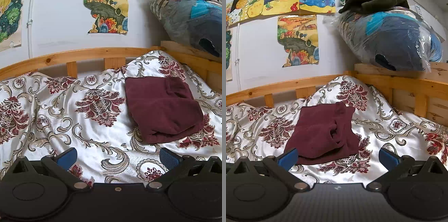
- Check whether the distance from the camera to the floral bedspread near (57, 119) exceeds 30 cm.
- yes
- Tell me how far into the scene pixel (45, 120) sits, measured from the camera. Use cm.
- Looks like 33.0 cm.
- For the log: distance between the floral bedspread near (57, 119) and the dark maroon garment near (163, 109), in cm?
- I'd say 30.4 cm.
